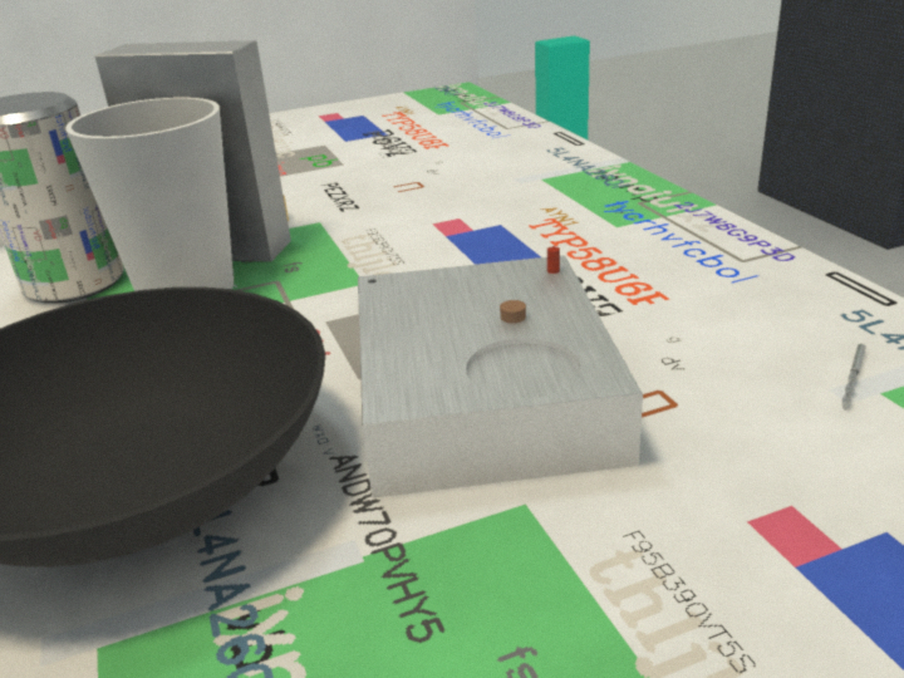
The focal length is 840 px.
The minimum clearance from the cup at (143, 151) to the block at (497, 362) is 11.1 centimeters.
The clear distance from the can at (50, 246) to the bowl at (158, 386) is 11.7 centimeters.
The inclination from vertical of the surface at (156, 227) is 6 deg.
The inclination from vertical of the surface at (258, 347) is 37 deg.
